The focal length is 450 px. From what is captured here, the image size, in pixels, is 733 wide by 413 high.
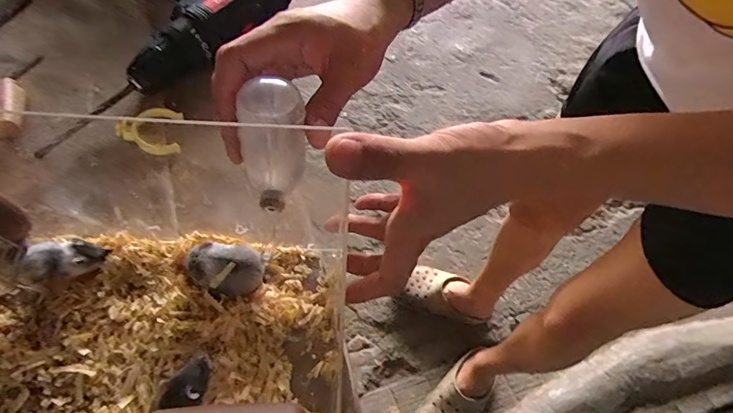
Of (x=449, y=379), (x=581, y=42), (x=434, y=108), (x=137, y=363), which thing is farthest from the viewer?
(x=581, y=42)

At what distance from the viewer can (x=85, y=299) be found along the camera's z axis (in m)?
0.311

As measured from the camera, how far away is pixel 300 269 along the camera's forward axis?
13.45 inches

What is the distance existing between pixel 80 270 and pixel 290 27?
0.719 feet

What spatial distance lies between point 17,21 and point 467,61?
132.4 centimetres

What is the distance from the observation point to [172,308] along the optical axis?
302mm

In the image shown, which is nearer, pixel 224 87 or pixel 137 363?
pixel 224 87

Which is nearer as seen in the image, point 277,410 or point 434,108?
point 277,410

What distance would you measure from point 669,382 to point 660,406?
0.197ft

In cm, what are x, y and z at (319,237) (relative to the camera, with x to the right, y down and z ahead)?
(-3.7, 2.5, 35.2)

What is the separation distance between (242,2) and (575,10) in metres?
1.689

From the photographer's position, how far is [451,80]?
1.491 metres

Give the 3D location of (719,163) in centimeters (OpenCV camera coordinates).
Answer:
(19.4, -2.3, 24.6)

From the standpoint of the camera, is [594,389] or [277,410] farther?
[594,389]

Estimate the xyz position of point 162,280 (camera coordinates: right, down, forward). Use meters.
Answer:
(-0.146, 0.053, 0.322)

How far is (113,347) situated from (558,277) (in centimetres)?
111.7

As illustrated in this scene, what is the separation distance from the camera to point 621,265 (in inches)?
21.76

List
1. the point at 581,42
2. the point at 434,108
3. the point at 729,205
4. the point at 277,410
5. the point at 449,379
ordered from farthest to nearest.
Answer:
1. the point at 581,42
2. the point at 434,108
3. the point at 449,379
4. the point at 729,205
5. the point at 277,410

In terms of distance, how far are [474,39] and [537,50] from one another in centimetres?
23.0

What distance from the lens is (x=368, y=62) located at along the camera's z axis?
0.306m

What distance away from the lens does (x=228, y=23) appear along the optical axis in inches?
16.42

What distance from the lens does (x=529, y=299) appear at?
1163 mm

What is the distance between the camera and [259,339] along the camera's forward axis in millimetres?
307
